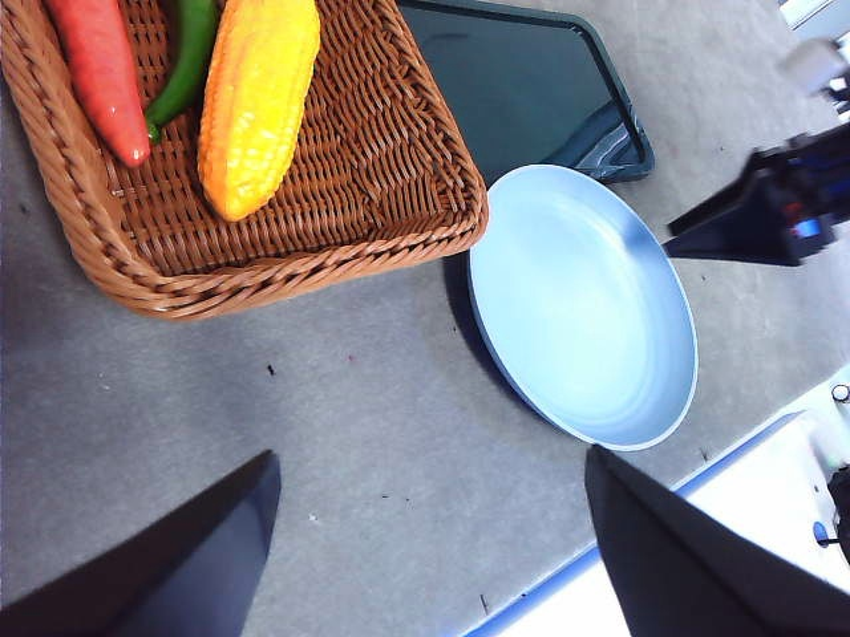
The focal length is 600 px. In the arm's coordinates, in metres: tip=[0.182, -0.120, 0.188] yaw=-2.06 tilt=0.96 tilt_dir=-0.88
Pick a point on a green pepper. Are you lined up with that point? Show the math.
Green pepper: pixel (193, 39)
Going straight down, the gripper lands at: (240, 563)
Offset right in the picture ≈ -0.070 m
Offset up in the picture ≈ 0.230 m
Picture right, in the arm's axes = (cos(yaw), sin(yaw)) = (cos(-2.06), sin(-2.06)) = (-0.470, -0.883)
Picture up, in the arm's axes = (-sin(yaw), cos(yaw)) = (0.883, -0.470)
Move = offset right · picture right + offset up · picture up = -0.070 · (-0.470, -0.883) + 0.230 · (0.883, -0.470) = (0.236, -0.046) m
Target = tip + move = (0.182, -0.120) + (0.236, -0.046) = (0.418, -0.166) m
Distance to move = √(0.236² + (-0.046)²) = 0.240 m
Lined up (within 0.02 m)? 0.240 ≥ 0.02, so no
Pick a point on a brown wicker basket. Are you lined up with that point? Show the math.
Brown wicker basket: pixel (381, 193)
Going straight down, the gripper lands at: (240, 563)
Offset right in the picture ≈ 0.042 m
Offset up in the picture ≈ 0.194 m
Picture right, in the arm's axes = (cos(yaw), sin(yaw)) = (cos(-2.06), sin(-2.06)) = (-0.470, -0.883)
Picture up, in the arm's axes = (-sin(yaw), cos(yaw)) = (0.883, -0.470)
Move = offset right · picture right + offset up · picture up = 0.042 · (-0.470, -0.883) + 0.194 · (0.883, -0.470) = (0.152, -0.128) m
Target = tip + move = (0.182, -0.120) + (0.152, -0.128) = (0.334, -0.248) m
Distance to move = √(0.152² + (-0.128)²) = 0.199 m
Lined up (within 0.02 m)? 0.199 ≥ 0.02, so no
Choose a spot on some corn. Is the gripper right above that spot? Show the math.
Corn: pixel (267, 43)
Going straight down, the gripper lands at: (240, 563)
Offset right in the picture ≈ -0.039 m (measured parallel to the ground, though from here the point appears right of the landing spot)
Offset up in the picture ≈ 0.220 m
Picture right, in the arm's axes = (cos(yaw), sin(yaw)) = (cos(-2.06), sin(-2.06)) = (-0.470, -0.883)
Picture up, in the arm's axes = (-sin(yaw), cos(yaw)) = (0.883, -0.470)
Move = offset right · picture right + offset up · picture up = -0.039 · (-0.470, -0.883) + 0.220 · (0.883, -0.470) = (0.213, -0.069) m
Target = tip + move = (0.182, -0.120) + (0.213, -0.069) = (0.395, -0.189) m
Distance to move = √(0.213² + (-0.069)²) = 0.224 m
Lined up (within 0.02 m)? 0.224 ≥ 0.02, so no
